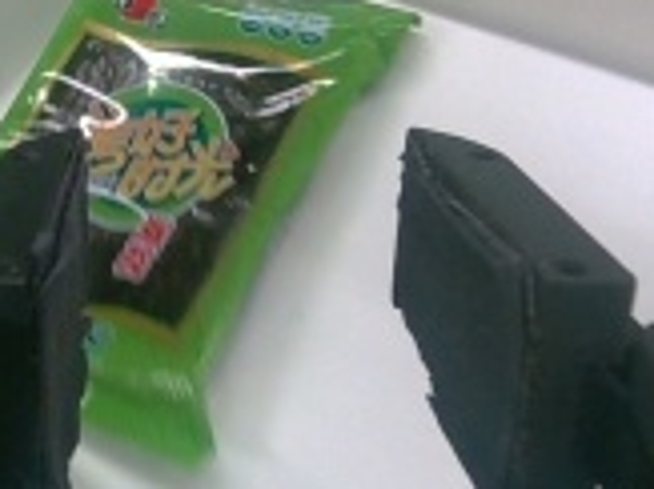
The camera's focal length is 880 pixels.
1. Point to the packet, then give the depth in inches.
(186,170), 9.5 inches
